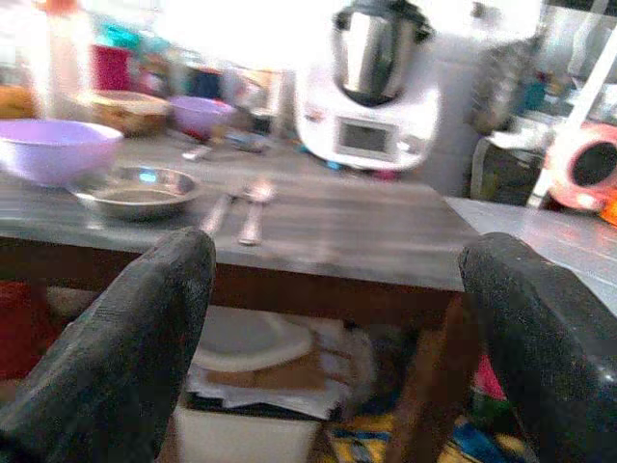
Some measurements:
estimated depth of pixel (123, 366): 6 cm
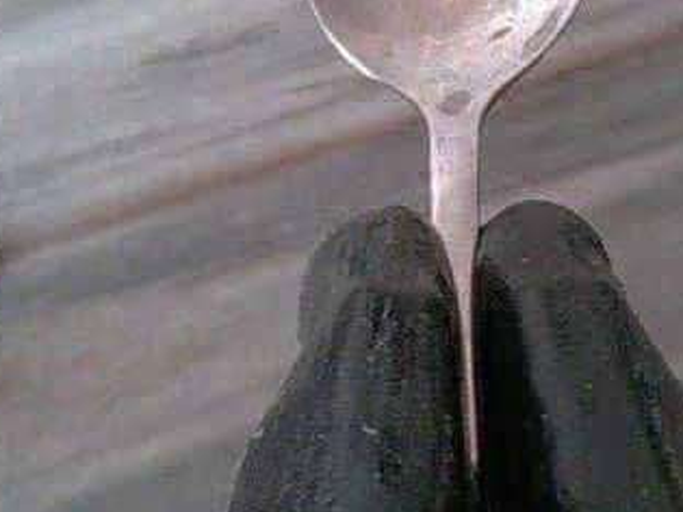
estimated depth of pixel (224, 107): 26 cm
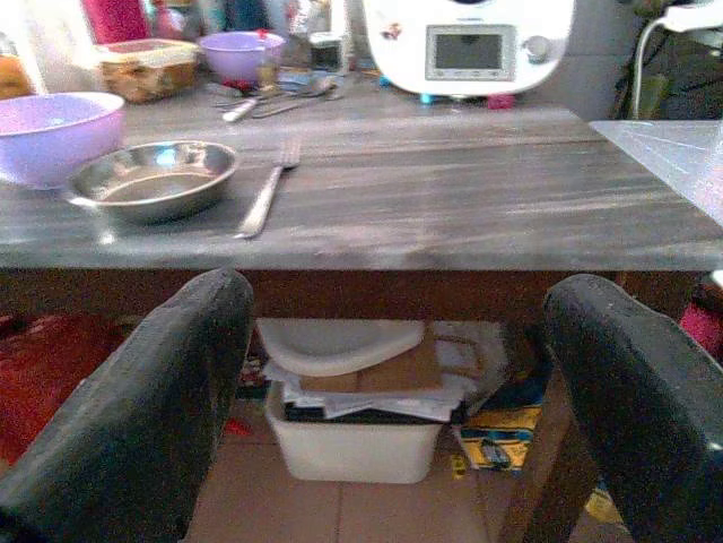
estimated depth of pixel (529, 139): 50 cm
